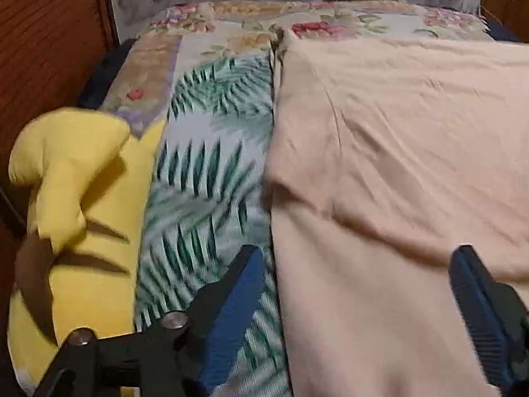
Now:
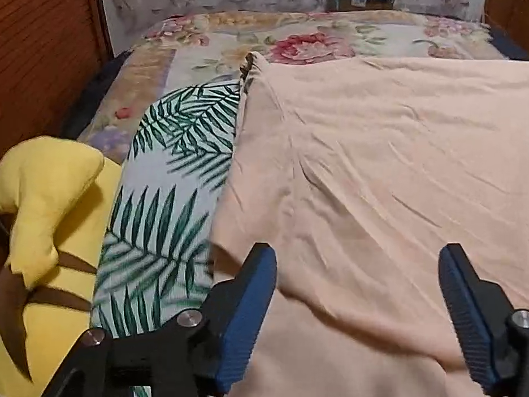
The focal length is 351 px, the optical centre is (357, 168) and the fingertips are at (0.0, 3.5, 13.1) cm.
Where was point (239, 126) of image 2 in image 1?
[278, 88]
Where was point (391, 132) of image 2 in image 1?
[415, 96]
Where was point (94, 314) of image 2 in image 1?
[144, 255]
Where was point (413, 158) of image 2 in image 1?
[434, 118]
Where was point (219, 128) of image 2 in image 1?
[254, 93]
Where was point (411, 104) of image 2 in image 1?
[428, 76]
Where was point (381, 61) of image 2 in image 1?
[399, 40]
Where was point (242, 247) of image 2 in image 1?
[300, 182]
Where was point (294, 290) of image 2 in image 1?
[349, 217]
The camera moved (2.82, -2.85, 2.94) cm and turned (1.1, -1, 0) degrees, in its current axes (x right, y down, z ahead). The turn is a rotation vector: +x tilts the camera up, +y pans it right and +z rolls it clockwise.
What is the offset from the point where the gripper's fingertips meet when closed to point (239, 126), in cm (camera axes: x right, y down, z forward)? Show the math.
Same point in image 1: (278, 88)
Lens distortion: small
Without the rotation = (278, 88) rotated by (-1.1, 1, 0) degrees = (285, 95)
Disparity in x = 285 - 239 = 46 px
Pixels from centre = 285 - 357 = -72 px
Depth = (focal length · move right - pixels from centre · move ahead) / disparity = (351 · 2.82 - (-72) · 2.94) / 46 = (989.82 - (-211.68)) / 46 = 1201.5 / 46 = 26.1 cm
Right of the camera ≈ -9.2 cm
Down from the camera ≈ -3.2 cm
From the fingertips = (right, down, depth) - fingertips = (-9.2, -3.2, 26.1) - (0.0, 3.5, 13.1) = (-9.2, -6.7, 13.0) cm
Between the fingers? no
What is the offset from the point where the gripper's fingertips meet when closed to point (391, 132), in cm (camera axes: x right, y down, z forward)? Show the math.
Same point in image 1: (415, 96)
Lens distortion: small
Without the rotation = (415, 96) rotated by (-1.1, 1, 0) degrees = (421, 103)
Disparity in x = 421 - 391 = 30 px
Pixels from centre = 421 - 357 = 64 px
Depth = (focal length · move right - pixels from centre · move ahead) / disparity = (351 · 2.82 - 64 · 2.94) / 30 = (989.82 - 188.16) / 30 = 801.66 / 30 = 26.7 cm
Right of the camera = (x - centre x) · depth / focal length = (391 - 357) · 26.7 / 351 = 2.6 cm
Down from the camera = (y - centre y) · depth / focal length = (132 - 168) · 26.7 / 351 = -2.7 cm
From the fingertips = (right, down, depth) - fingertips = (2.6, -2.7, 26.7) - (0.0, 3.5, 13.1) = (2.6, -6.2, 13.6) cm
Between the fingers? no
